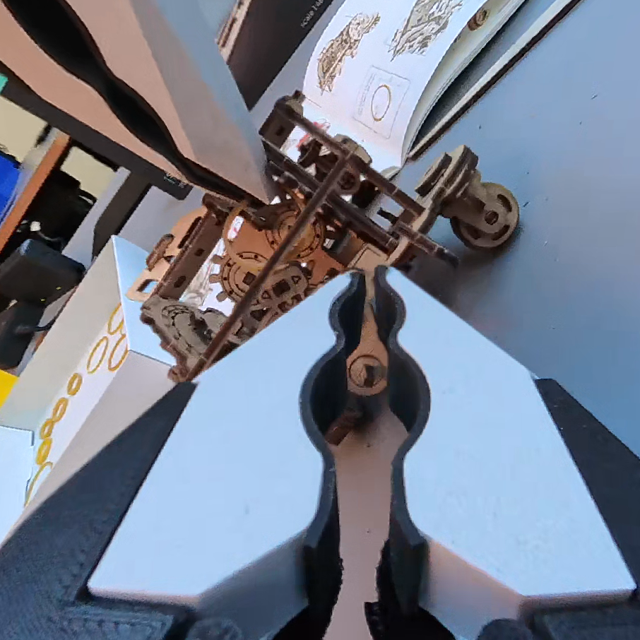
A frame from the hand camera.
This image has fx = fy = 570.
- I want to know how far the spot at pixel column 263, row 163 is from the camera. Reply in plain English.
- It's roughly 159 mm from the lens.
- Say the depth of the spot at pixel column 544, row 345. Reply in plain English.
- About 149 mm from the camera.
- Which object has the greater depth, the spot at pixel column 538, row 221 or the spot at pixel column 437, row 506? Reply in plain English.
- The spot at pixel column 538, row 221 is farther.
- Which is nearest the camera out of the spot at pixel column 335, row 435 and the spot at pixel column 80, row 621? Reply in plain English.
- That would be the spot at pixel column 80, row 621.
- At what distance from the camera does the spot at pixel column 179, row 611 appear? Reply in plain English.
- It's 65 mm away.
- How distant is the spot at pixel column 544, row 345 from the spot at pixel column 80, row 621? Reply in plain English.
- Looks like 125 mm.
